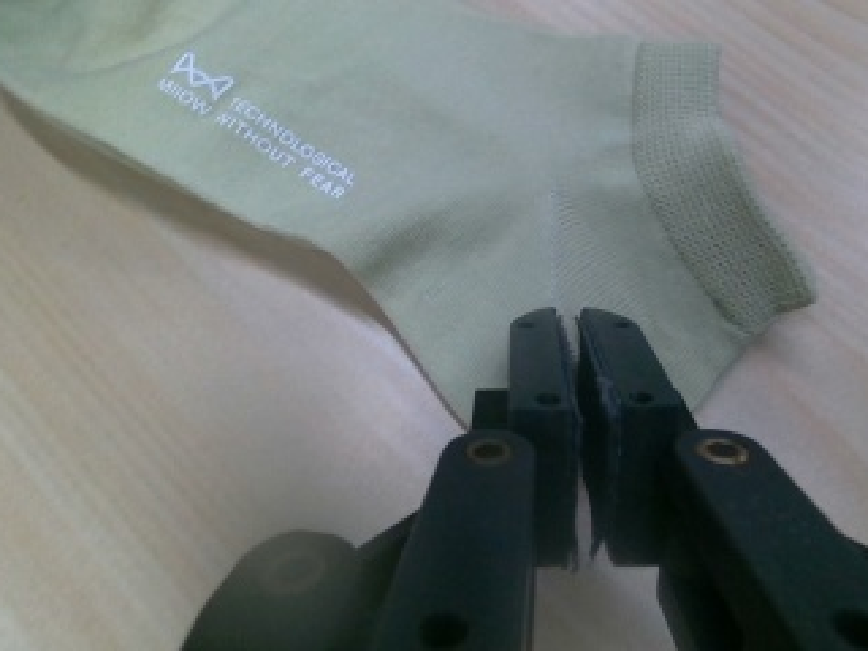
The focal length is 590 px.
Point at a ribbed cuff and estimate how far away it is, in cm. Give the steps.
Location: (744, 264)
Edges: (654, 207), (742, 170)
Apparent size = √((742 - 654)² + (207 - 170)²) = 95 px
Real size ≈ 1.8 cm
Depth = focal length × real size / apparent size = 590 × 1.8 / 95 = 11.2 cm
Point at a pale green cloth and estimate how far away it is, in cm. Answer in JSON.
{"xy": [495, 155], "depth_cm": 12.3}
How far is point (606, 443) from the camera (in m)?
0.073
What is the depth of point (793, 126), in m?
0.146
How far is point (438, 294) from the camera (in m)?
0.108
